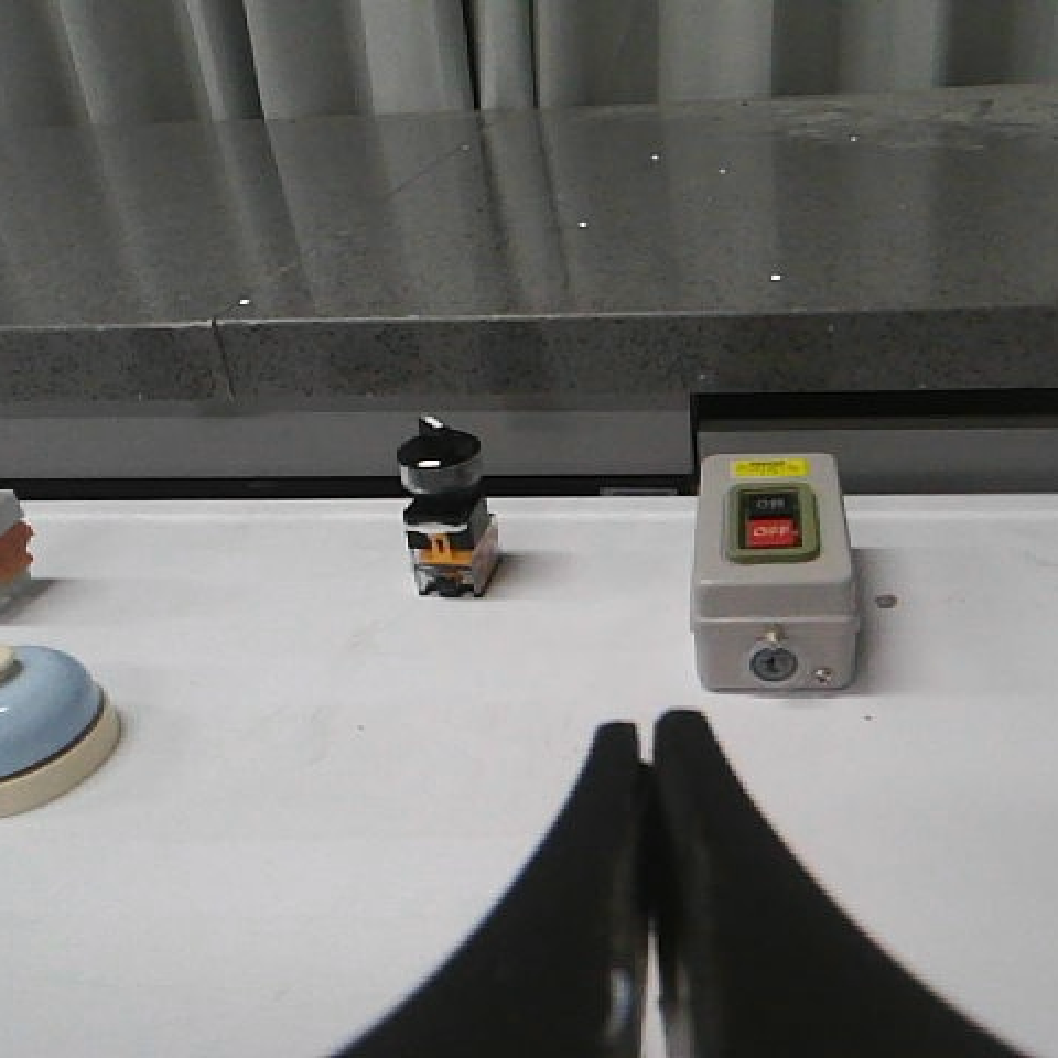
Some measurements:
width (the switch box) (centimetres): 5.7
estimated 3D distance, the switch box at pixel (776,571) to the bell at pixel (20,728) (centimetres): 25.9
